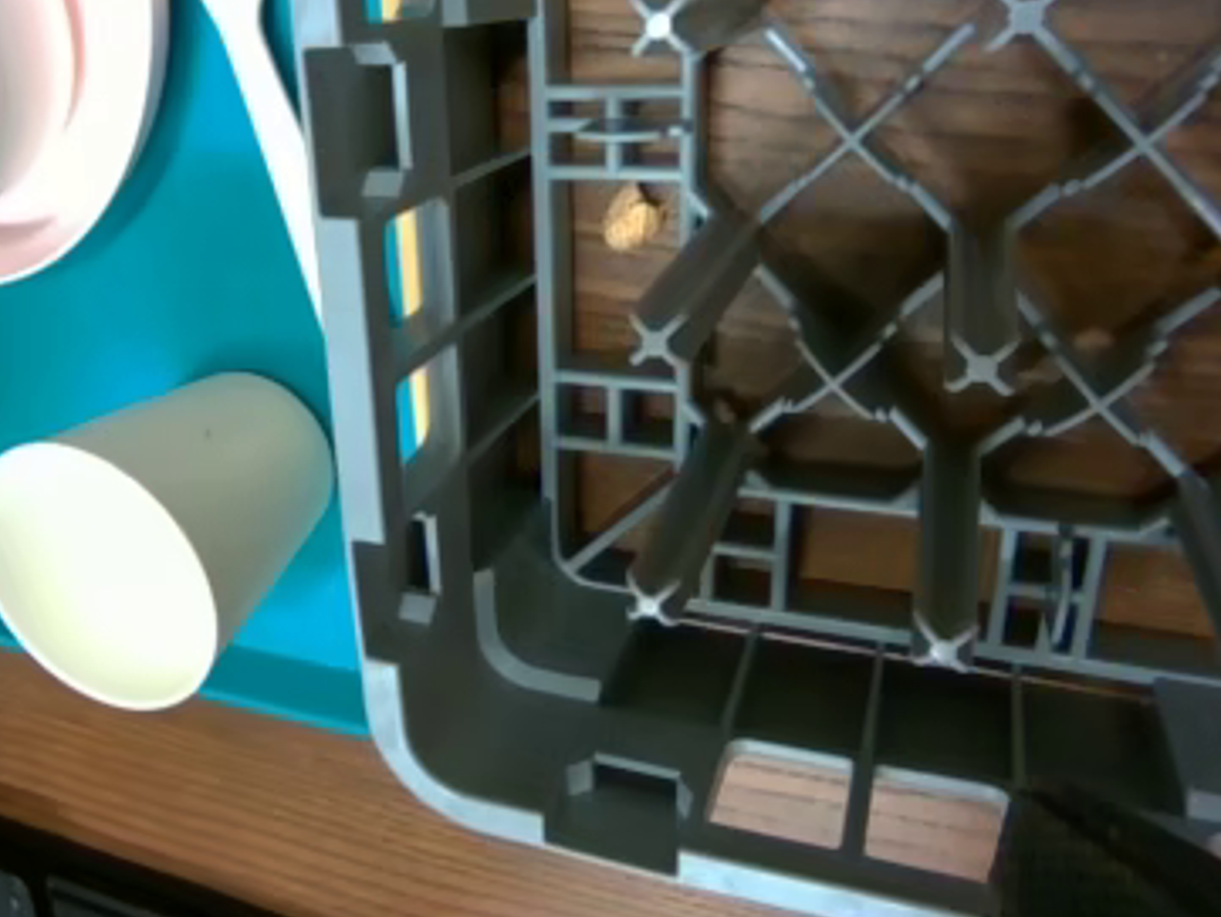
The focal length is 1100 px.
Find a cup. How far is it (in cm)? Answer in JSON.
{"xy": [136, 539], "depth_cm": 27.0}
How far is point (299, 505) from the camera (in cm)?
31.8
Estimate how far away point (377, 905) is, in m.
0.427
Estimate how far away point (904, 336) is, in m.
0.260
